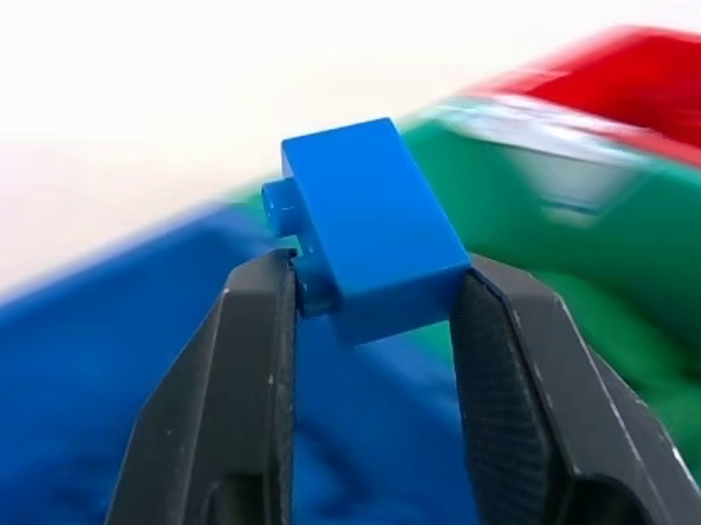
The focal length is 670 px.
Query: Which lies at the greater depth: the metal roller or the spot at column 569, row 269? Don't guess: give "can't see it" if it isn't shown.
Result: can't see it
Query: Identify the one closer to the camera: the small blue block or the spot at column 197, row 423. Don't guess: give "can't see it" if it isn't shown.
Result: the spot at column 197, row 423
Query: how far apart the spot at column 292, row 163 and the spot at column 562, row 265
Result: 198mm
Query: The spot at column 467, row 440 — depth?
Result: 86mm
